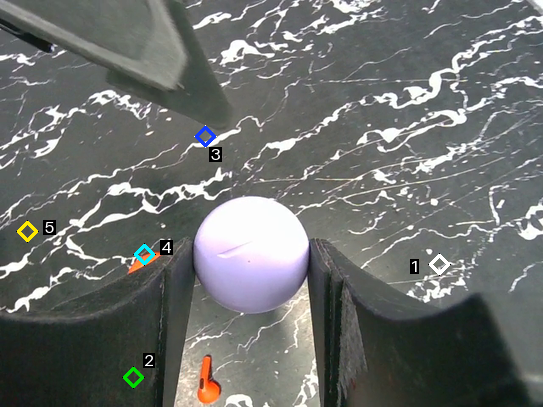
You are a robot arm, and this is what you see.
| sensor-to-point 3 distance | 33 cm |
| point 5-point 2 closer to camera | point 2 |
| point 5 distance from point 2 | 30 cm |
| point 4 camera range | 30 cm |
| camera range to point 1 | 30 cm |
